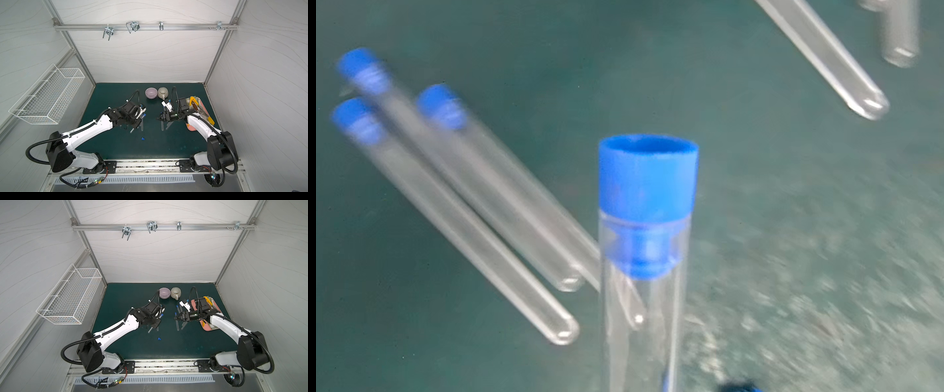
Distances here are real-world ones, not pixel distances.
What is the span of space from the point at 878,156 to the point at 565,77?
17.0 cm

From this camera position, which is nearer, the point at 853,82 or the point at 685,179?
the point at 685,179

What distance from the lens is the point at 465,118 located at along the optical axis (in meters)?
0.233

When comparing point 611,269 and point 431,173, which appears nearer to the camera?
point 611,269

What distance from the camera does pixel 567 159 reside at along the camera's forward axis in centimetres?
23.3

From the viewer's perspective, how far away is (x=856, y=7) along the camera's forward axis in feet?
0.781

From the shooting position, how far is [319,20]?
23.6 cm

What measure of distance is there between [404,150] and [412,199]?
0.024 m

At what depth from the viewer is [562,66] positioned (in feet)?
0.774

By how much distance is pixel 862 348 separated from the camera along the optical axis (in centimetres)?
22.9

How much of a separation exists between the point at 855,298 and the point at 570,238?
5.97 inches

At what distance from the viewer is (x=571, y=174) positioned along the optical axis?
0.763 feet

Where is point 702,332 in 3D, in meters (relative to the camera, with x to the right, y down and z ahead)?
(0.037, 0.066, 0.229)

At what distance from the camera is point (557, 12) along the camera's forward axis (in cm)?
23.7

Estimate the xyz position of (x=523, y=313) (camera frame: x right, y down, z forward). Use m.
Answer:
(-0.054, 0.056, 0.228)

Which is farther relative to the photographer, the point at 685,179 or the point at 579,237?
the point at 579,237

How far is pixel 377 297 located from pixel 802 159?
0.229 metres

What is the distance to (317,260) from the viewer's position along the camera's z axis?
229mm

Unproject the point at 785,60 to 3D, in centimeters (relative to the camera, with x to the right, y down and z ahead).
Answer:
(8.3, -6.7, 23.7)

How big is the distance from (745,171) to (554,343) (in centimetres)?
12.9

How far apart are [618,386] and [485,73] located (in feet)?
0.629
